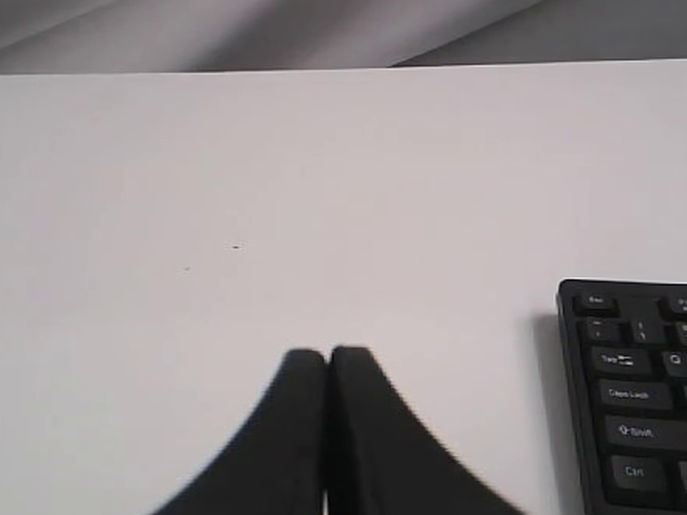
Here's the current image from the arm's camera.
Q1. Tell me: the spot at pixel column 100, row 374 or the spot at pixel column 481, row 135, which is nearer the camera?
A1. the spot at pixel column 100, row 374

Q2. Which is nearer to us in this shot, the spot at pixel column 272, row 131 or the spot at pixel column 160, row 397?
A2. the spot at pixel column 160, row 397

Q3. distance from camera to the spot at pixel column 507, row 140?
A3. about 53.0cm

Q4. I need to know if the spot at pixel column 182, row 306 is closer than 26cm to the camera.
A4. no

Q5. how far away is the spot at pixel column 134, row 197 from the camera in this shot
A5. about 49.7cm

